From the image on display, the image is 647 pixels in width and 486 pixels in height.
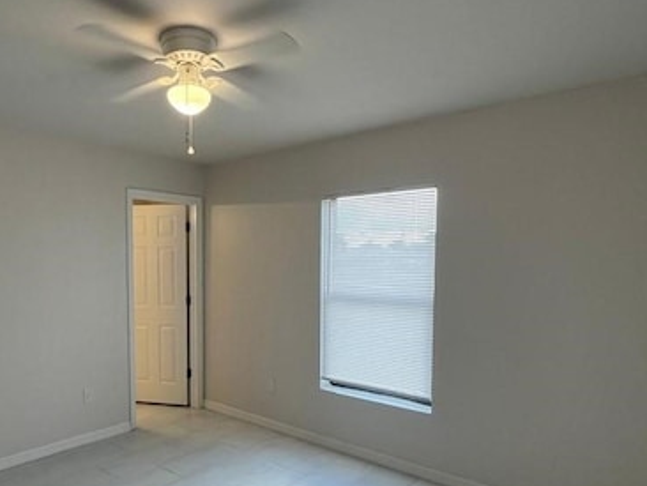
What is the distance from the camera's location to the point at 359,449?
11.3 feet

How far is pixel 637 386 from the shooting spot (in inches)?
102

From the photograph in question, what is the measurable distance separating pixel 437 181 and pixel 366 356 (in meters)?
1.37

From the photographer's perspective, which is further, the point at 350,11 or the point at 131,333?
the point at 131,333

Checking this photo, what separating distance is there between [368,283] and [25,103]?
8.52 ft

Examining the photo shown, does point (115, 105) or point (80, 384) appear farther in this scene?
point (80, 384)

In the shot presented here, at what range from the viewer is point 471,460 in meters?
3.02

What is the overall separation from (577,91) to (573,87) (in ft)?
0.10

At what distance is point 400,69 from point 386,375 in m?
2.10

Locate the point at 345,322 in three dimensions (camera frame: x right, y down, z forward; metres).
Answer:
(0.14, 0.65, 3.66)

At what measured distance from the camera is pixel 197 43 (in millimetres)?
1859

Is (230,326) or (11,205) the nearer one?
(11,205)

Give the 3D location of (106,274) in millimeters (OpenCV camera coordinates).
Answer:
(-1864, 275, 3644)

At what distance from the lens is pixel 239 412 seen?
420 centimetres

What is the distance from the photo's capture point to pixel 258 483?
2.91 meters

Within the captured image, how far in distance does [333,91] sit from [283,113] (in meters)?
0.48

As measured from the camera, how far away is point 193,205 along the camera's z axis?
446 centimetres

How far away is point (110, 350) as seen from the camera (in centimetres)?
364

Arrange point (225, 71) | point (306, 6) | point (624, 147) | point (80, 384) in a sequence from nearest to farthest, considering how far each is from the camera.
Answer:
1. point (306, 6)
2. point (225, 71)
3. point (624, 147)
4. point (80, 384)

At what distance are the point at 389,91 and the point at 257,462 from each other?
2659mm

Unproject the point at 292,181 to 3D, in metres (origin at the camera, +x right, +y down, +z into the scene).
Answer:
(-0.30, -0.50, 3.93)

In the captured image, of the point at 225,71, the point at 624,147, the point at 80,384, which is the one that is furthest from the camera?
the point at 80,384

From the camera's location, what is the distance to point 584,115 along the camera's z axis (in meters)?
2.80
